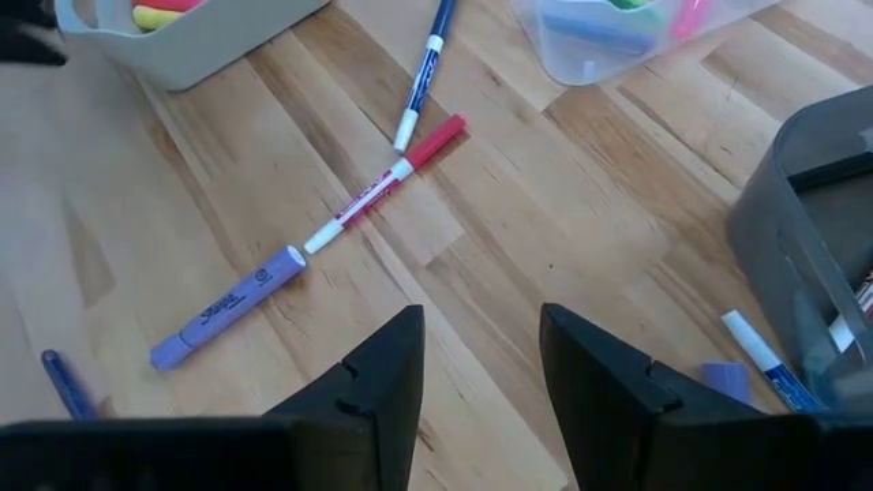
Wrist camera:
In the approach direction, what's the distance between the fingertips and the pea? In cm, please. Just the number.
can't see any pea
Does reaching the lilac marker at (224, 325) mean moving the hand left or right?
left
